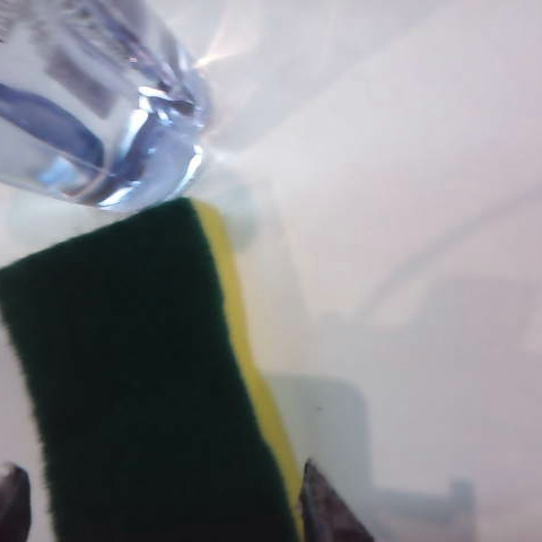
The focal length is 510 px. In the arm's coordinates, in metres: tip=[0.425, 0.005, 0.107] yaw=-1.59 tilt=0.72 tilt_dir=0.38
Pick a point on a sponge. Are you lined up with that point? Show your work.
Sponge: at (166, 448)
Going straight down, the gripper lands at: (236, 426)
Error right in the image: about -0.020 m
Error up in the image: about -0.007 m
Image right, in the arm's axes = (cos(yaw), sin(yaw)) = (cos(-1.59), sin(-1.59)) = (-0.019, -1.000)
Image up, in the arm's axes = (-sin(yaw), cos(yaw)) = (1.000, -0.019)
Move = error right * image right + error up * image up = -0.020 * (-0.019, -1.000) + (-0.007) * (1.000, -0.019) = (-0.007, 0.020) m
Goal = tip + move = (0.425, 0.005) + (-0.007, 0.020) = (0.418, 0.025) m
Distance to move = sqrt((-0.007)^2 + 0.020^2) = 0.021 m
Lined up (within 0.02 m)? 0.021 >= 0.02, so no
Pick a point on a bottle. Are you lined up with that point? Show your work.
Bottle: at (72, 101)
Going straight down, the gripper lands at: (236, 426)
Error right in the image: about -0.022 m
Error up in the image: about 0.073 m
Image right, in the arm's axes = (cos(yaw), sin(yaw)) = (cos(-1.59), sin(-1.59)) = (-0.019, -1.000)
Image up, in the arm's axes = (-sin(yaw), cos(yaw)) = (1.000, -0.019)
Move = error right * image right + error up * image up = -0.022 * (-0.019, -1.000) + 0.073 * (1.000, -0.019) = (0.073, 0.021) m
Goal = tip + move = (0.425, 0.005) + (0.073, 0.021) = (0.498, 0.026) m
Distance to move = sqrt(0.073^2 + 0.021^2) = 0.076 m
Lined up (within 0.02 m)? 0.076 >= 0.02, so no
